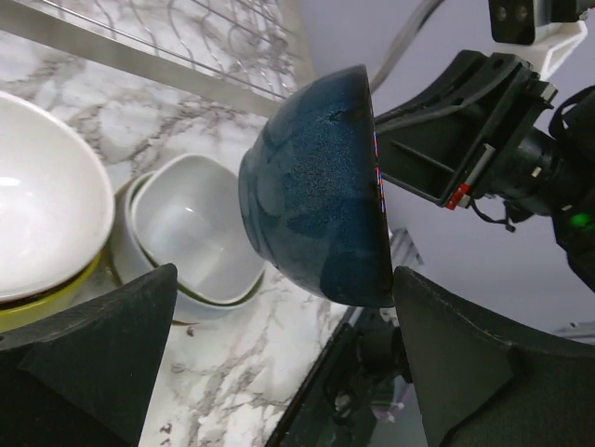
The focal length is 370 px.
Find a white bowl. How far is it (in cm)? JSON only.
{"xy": [187, 218], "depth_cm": 29.1}
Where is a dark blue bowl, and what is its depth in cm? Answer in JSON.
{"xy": [312, 204], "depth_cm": 14.3}
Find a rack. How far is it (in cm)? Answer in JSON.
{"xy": [236, 53], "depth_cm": 49.5}
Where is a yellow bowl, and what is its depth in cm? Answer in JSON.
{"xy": [40, 306], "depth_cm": 18.0}
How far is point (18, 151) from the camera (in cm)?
20.8
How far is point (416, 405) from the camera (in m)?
0.588
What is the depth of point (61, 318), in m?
0.091
